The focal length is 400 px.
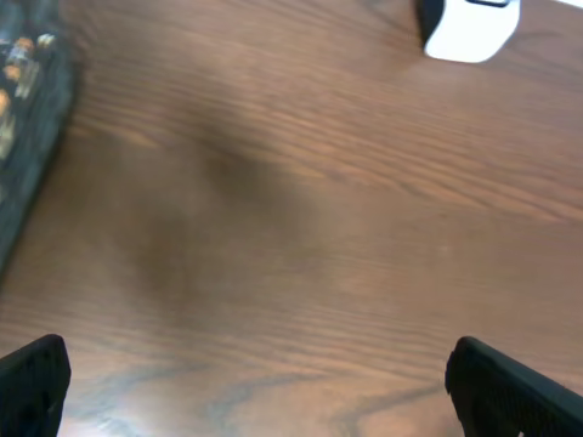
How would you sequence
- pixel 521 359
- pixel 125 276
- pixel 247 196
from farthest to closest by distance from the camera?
pixel 521 359 → pixel 247 196 → pixel 125 276

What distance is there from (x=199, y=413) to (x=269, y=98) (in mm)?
292

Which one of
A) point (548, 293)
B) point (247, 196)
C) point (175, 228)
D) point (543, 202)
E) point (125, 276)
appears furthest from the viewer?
point (543, 202)

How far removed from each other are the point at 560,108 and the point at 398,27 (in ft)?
0.741

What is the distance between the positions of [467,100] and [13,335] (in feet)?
1.659

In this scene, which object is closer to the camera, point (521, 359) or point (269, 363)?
point (269, 363)

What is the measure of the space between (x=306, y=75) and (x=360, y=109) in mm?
67

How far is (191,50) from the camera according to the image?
0.389 m

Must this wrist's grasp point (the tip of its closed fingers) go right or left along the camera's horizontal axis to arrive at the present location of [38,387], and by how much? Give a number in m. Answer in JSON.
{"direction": "left", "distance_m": 0.044}

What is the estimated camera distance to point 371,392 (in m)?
0.342

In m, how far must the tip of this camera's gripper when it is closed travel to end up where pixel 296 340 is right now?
0.250

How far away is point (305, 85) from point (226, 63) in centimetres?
8.4

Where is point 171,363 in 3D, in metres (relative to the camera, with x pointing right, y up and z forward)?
(-0.094, -0.113, 0.299)

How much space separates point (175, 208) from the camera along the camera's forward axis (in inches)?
13.26

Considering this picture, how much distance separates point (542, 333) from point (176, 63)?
45.0cm

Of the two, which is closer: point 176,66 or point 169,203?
point 169,203

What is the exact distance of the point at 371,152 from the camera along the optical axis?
0.413m

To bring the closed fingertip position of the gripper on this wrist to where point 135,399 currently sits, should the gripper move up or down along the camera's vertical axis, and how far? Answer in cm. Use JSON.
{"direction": "down", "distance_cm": 10.2}

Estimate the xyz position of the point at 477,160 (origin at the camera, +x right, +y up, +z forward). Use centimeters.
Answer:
(20.2, 6.3, 45.0)

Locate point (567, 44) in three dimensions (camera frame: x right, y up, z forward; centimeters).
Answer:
(36.5, 23.2, 55.6)

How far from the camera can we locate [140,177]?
13.22 inches

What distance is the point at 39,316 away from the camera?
0.919ft

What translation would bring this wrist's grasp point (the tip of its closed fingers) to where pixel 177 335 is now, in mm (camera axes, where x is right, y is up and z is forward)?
(-81, -59, 212)

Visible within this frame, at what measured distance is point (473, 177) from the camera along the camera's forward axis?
441 mm

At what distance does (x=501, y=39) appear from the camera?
0.457 metres

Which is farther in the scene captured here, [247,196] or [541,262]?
[541,262]

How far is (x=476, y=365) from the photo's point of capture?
8.7 centimetres
